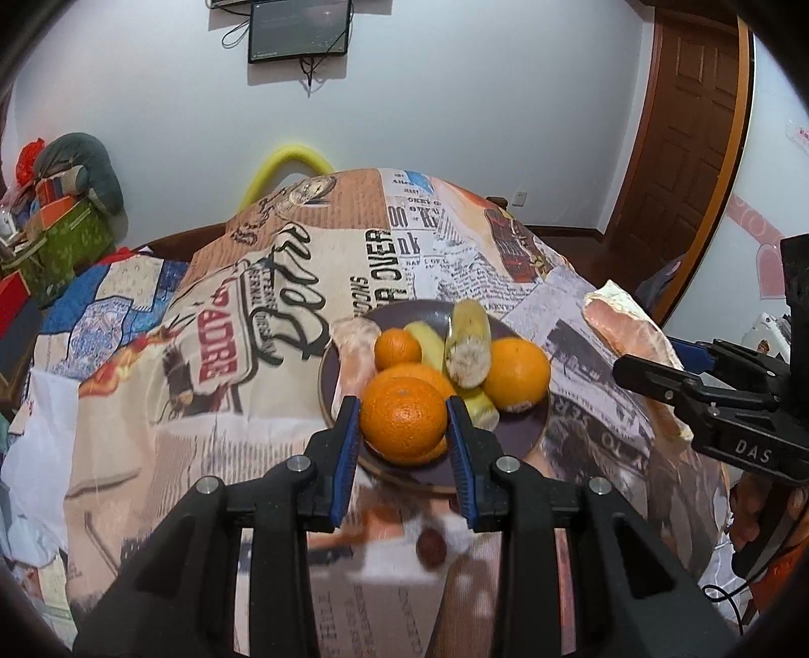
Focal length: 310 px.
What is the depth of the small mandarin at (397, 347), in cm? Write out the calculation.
Actual size ~ 3.3 cm
Opposite edges: (374, 352), (418, 343)
Apparent size = sqrt((418 - 374)**2 + (352 - 343)**2) = 45 px
Depth = focal length * actual size / apparent size = 310 * 3.3 / 45 = 22.7 cm
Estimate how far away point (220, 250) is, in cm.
48.1
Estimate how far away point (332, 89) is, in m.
0.999
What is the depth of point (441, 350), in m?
0.253
